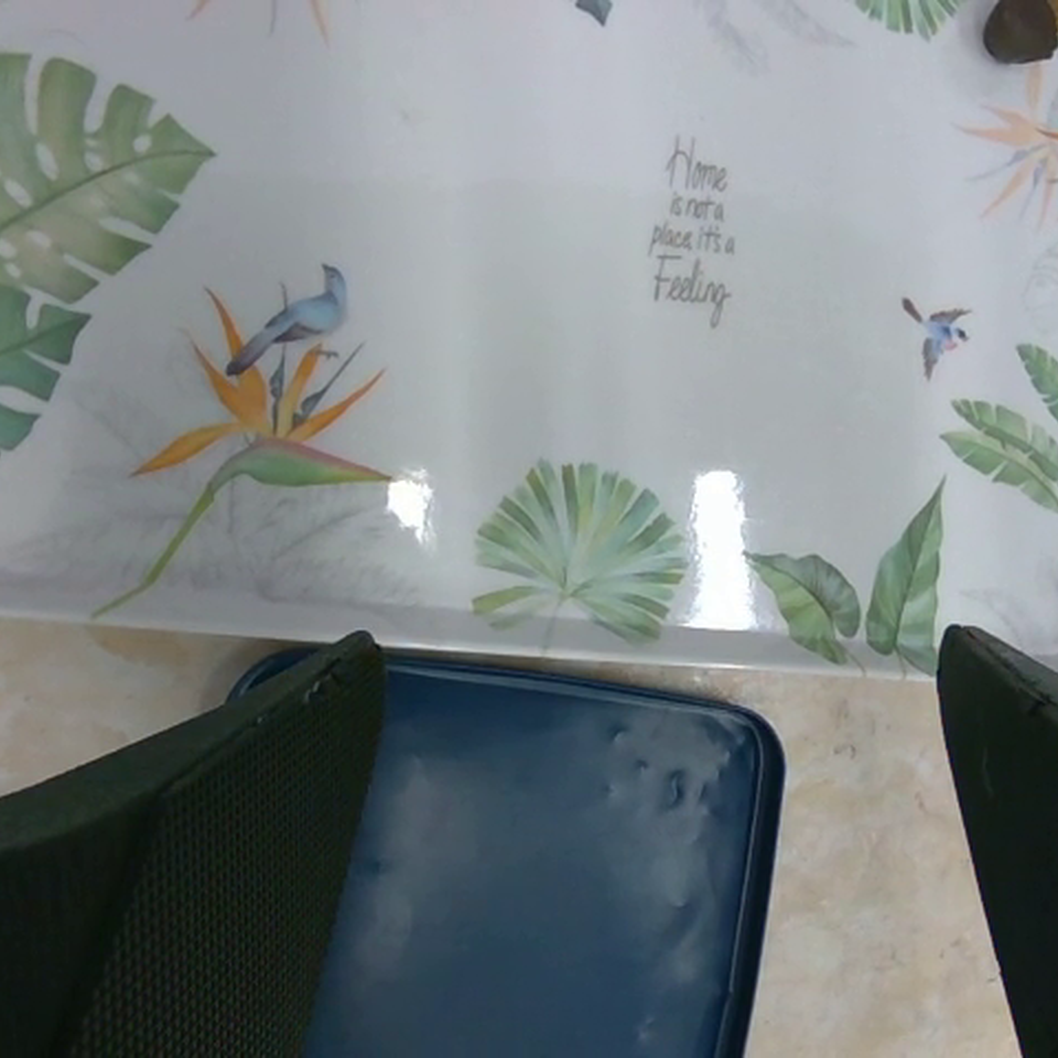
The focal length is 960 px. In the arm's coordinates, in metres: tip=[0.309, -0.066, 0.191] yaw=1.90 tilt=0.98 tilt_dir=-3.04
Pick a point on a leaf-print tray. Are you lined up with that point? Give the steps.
Leaf-print tray: pixel (596, 329)
Spot straight below the gripper: (491, 625)
Offset right in the picture ≈ 0.032 m
Offset up in the picture ≈ 0.098 m
Picture right, in the arm's axes = (cos(yaw), sin(yaw)) = (cos(1.90), sin(1.90)) = (-0.323, 0.946)
Picture up, in the arm's axes = (-sin(yaw), cos(yaw)) = (-0.946, -0.323)
Move = offset right × picture right + offset up × picture up = 0.032 × (-0.323, 0.946) + 0.098 × (-0.946, -0.323) = (-0.103, -0.001) m
New position = tip + move = (0.309, -0.066) + (-0.103, -0.001) = (0.206, -0.067) m
Length of the move = √((-0.103)² + (-0.001)²) = 0.103 m
Lined up (within 0.02 m)? 0.103 ≥ 0.02, so no
